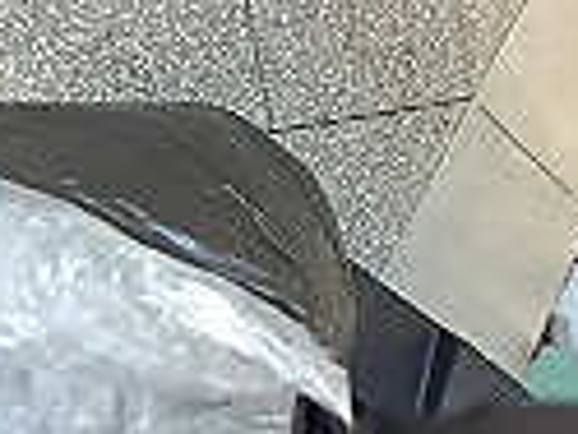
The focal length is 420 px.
[request] Give me the depth of pixel (x=473, y=57).
[A] 117 cm [B] 61 cm
[reply] A
[request] I need to know if pixel (x=543, y=390) is closer than 300 cm to the camera.
[A] No [B] Yes
[reply] B
[request] Distance from pixel (x=543, y=339) to pixel (x=30, y=62)?
[A] 153 cm [B] 284 cm
[reply] A
[request] Pick the nearer of pixel (x=543, y=339) and pixel (x=30, y=62).
[A] pixel (x=30, y=62) [B] pixel (x=543, y=339)
[reply] A
[request] Looking at this photo, what's the depth of pixel (x=561, y=343)?
[A] 80 cm [B] 228 cm [C] 135 cm
[reply] C
